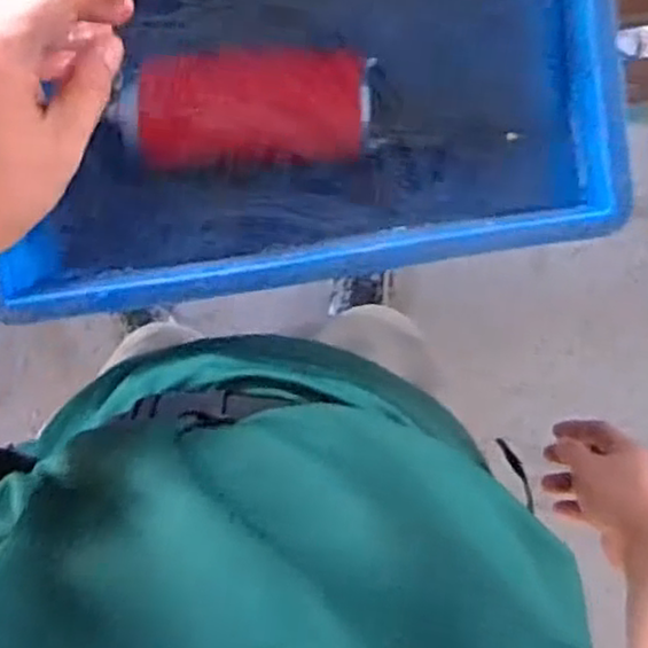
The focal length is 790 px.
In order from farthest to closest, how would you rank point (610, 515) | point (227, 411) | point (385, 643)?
point (610, 515), point (227, 411), point (385, 643)

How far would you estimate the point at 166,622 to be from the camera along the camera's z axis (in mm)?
285

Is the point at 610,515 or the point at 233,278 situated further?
the point at 610,515

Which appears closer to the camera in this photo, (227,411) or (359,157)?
(227,411)

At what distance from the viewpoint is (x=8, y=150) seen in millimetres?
324

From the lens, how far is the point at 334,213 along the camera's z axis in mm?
536

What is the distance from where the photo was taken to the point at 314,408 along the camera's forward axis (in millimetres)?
450

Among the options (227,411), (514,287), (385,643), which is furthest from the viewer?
(514,287)

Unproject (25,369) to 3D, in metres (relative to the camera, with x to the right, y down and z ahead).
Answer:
(-0.525, 0.077, 1.398)

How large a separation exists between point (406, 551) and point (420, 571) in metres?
0.01

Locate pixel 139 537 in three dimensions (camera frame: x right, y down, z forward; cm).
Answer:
(-7.4, 8.4, 32.8)

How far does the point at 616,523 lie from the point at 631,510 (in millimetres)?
22

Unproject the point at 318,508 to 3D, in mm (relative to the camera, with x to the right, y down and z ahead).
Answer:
(-3, 77, 348)

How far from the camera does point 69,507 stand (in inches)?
14.38

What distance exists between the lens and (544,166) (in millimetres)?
538

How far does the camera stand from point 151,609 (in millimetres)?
290

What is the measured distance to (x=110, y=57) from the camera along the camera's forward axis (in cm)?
36.6

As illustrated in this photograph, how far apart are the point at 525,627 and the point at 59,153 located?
27.5 cm

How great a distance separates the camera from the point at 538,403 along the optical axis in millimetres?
1483

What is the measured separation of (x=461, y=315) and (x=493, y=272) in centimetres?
10.1

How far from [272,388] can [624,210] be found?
237 mm

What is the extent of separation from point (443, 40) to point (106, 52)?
266 millimetres

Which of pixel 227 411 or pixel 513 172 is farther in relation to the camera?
pixel 513 172
